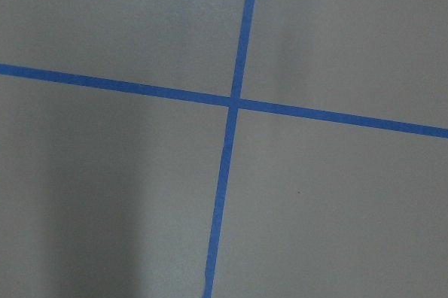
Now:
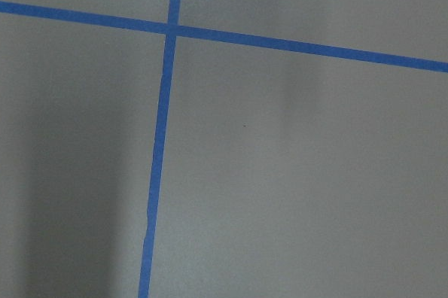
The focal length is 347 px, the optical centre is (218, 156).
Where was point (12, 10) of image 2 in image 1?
[87, 82]
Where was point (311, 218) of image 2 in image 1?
[358, 279]
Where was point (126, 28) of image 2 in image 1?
[192, 100]
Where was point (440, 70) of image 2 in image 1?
out of view
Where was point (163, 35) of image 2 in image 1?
[227, 108]
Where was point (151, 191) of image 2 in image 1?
[210, 252]
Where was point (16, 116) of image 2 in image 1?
[87, 181]
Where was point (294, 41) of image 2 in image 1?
[347, 113]
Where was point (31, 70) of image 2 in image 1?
[102, 138]
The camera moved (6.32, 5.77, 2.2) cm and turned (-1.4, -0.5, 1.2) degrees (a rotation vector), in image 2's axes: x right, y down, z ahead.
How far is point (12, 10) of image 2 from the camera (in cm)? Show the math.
In image 1: (87, 82)
Lens distortion: small
With the camera's turn undone = (87, 82) rotated by (1.4, 0.5, -1.2) degrees = (88, 76)
Parallax in x = 88 - 12 = 76 px
Pixels from centre = 88 - 218 = -130 px
Depth = (focal length * move right - pixels from centre * move ahead) / parallax = (347 * 6.32 - (-130) * 2.2) / 76 = (2193.04 - (-286)) / 76 = 2479.04 / 76 = 32.6 cm
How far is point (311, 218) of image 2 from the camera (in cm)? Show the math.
In image 1: (358, 279)
Lens distortion: small
With the camera's turn undone = (358, 279) rotated by (1.4, 0.5, -1.2) degrees = (363, 267)
Parallax in x = 363 - 311 = 52 px
Pixels from centre = 363 - 218 = 145 px
Depth = (focal length * move right - pixels from centre * move ahead) / parallax = (347 * 6.32 - 145 * 2.2) / 52 = (2193.04 - 319) / 52 = 1874.04 / 52 = 36.0 cm
